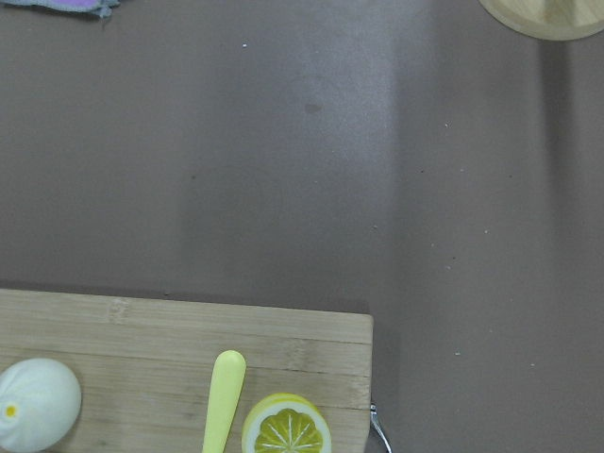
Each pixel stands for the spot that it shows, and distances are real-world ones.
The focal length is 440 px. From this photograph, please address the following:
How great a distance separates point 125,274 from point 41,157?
12.5 centimetres

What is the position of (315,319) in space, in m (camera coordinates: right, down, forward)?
(0.009, 0.068, 0.316)

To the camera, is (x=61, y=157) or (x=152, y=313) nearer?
(x=152, y=313)

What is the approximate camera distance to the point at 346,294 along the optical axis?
0.34 m

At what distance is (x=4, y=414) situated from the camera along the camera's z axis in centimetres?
27.1

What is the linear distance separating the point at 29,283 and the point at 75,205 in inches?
2.78

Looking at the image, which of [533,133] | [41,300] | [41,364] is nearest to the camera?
[41,364]

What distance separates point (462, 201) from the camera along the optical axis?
0.35m

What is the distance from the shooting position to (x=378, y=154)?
1.168 ft

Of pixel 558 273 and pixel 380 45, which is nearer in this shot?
pixel 558 273

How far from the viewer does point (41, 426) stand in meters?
0.28

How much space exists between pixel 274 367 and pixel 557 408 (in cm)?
21.0

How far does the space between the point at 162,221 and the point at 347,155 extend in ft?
0.52

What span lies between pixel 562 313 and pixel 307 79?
27.4cm

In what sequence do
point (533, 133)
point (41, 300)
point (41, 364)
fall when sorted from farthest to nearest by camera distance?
point (533, 133)
point (41, 300)
point (41, 364)

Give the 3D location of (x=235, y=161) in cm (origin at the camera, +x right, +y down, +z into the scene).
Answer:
(-5.6, -5.2, 35.8)

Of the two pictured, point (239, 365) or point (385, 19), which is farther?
point (385, 19)

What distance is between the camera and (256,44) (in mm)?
376

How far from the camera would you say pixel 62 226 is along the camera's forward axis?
35.2cm

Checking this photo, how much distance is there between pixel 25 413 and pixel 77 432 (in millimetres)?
43

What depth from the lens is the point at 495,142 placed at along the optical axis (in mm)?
355

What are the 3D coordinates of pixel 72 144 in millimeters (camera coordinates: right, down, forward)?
(-193, -67, 364)

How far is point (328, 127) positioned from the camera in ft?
1.19
